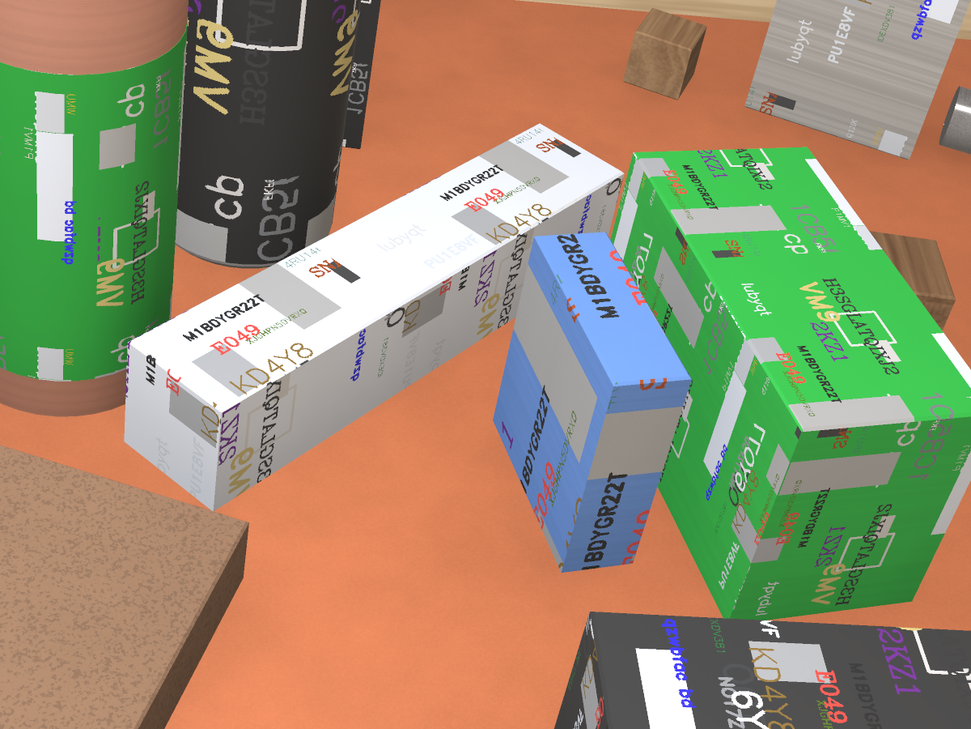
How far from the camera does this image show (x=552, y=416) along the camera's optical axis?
51.3cm

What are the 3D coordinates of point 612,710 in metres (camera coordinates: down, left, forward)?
(0.082, -0.030, 0.404)

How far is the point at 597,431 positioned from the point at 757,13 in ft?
1.43

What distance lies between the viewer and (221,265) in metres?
0.60

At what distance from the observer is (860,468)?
47.9 cm

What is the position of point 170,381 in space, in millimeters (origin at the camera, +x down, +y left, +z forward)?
(5, 92, 497)

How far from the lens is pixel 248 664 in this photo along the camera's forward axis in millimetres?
472

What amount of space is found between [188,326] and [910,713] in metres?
0.24

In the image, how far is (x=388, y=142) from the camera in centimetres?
68.2

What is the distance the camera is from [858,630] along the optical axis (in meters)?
0.44

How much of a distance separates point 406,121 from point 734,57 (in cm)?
17.5

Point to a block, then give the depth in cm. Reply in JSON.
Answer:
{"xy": [664, 53], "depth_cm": 73.3}

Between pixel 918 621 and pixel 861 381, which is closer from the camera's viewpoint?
pixel 861 381

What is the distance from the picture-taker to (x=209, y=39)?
1.784ft

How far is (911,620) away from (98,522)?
0.25m

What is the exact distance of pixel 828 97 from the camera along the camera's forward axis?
73.2cm

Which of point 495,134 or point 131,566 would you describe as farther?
point 495,134

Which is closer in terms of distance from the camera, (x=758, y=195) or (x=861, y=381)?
(x=861, y=381)
